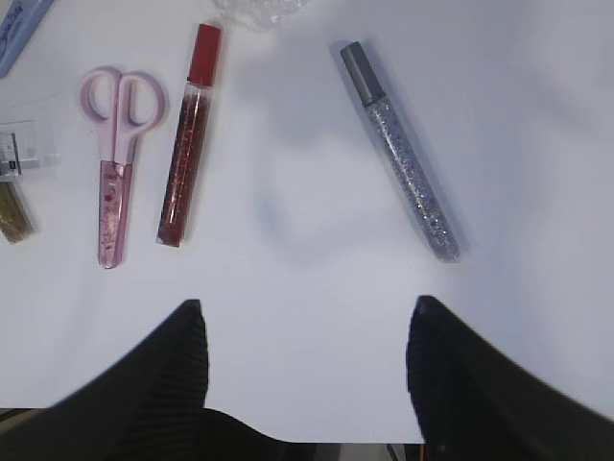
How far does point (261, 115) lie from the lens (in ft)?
0.90

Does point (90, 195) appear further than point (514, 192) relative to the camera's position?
Yes

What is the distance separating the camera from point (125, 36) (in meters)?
0.28

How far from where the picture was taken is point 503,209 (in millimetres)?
258

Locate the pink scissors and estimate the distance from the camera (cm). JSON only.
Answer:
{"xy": [116, 163], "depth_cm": 28.8}

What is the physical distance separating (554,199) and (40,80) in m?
0.31

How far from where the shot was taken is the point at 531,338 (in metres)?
0.27

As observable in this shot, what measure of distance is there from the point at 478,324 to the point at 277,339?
0.394ft

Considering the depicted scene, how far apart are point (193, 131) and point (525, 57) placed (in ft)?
0.60

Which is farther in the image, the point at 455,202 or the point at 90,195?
the point at 90,195

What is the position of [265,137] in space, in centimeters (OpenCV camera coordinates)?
(-2.5, -4.3, 27.5)

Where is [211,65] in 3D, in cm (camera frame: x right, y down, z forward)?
(-5.4, -8.2, 26.4)

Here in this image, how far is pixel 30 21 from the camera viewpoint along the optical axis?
0.28 metres

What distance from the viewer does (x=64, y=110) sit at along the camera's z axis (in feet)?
0.97

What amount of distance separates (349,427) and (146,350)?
0.788ft

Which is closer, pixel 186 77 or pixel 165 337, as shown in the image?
pixel 165 337

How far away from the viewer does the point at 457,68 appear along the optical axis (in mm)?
250

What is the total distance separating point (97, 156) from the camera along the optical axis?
297mm
